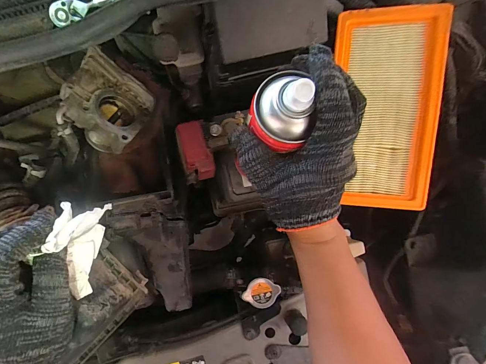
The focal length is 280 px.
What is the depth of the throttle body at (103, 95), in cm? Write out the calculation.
Edge pixels: (65, 81), (138, 133)
Actual size ≈ 13.3 cm
Size in pixels = √((138 − 65)² + (133 − 81)²) = 90 px
Distance = focal length × actual size / size in pixels = 280 × 13.3 / 90 = 41.4 cm
